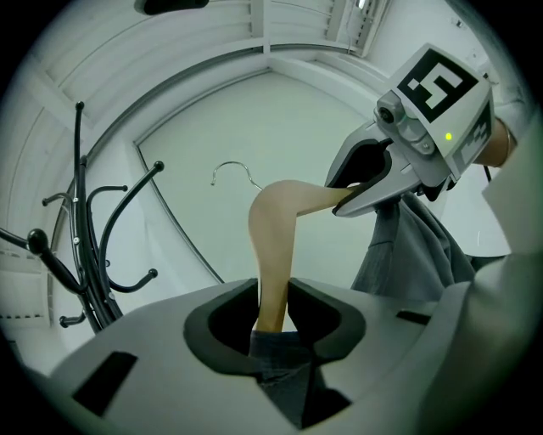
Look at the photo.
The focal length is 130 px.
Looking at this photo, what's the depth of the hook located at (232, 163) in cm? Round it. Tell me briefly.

Close to 64 cm.

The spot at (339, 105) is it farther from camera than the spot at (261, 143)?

yes

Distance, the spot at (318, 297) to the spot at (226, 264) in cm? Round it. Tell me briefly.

roughly 54 cm

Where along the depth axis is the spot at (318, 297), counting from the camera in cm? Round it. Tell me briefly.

6 cm.

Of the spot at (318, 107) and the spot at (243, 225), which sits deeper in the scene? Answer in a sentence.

It's the spot at (318, 107).

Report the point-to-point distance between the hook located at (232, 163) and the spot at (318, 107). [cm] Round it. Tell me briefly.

85 cm

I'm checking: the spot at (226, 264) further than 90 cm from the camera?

no

